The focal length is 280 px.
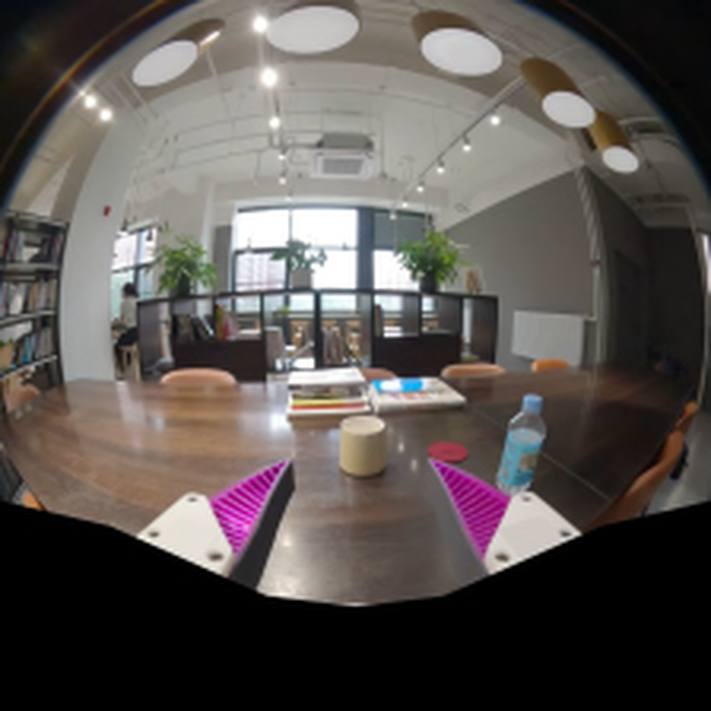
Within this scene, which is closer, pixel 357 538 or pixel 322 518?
pixel 357 538

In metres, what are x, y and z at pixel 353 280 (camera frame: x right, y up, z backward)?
(-0.057, 1.774, -6.523)

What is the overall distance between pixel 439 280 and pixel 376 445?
2.00 meters

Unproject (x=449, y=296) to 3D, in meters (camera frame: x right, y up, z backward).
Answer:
(0.750, 0.468, -2.127)

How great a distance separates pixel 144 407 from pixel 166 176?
5860 mm

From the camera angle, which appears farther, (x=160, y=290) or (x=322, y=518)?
(x=160, y=290)

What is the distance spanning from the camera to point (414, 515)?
1.189ft

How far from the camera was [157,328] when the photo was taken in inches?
80.32

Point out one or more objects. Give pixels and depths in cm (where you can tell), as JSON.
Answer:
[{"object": "white cup", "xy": [363, 445], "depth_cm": 46.8}, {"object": "dark wooden table", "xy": [160, 430], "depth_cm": 59.2}, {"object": "bookshelf", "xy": [26, 303]}, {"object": "blue water bottle", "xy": [522, 442]}]

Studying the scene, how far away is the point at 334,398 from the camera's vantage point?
0.81 metres

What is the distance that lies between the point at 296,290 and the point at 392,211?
5.30m

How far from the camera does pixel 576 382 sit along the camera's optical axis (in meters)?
1.01

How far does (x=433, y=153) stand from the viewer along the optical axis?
4058 mm

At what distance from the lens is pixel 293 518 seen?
35.3cm

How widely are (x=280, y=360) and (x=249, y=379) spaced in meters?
0.29

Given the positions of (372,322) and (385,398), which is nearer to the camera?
(385,398)

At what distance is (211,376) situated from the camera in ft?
3.72

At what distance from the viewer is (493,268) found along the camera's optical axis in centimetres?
453.5
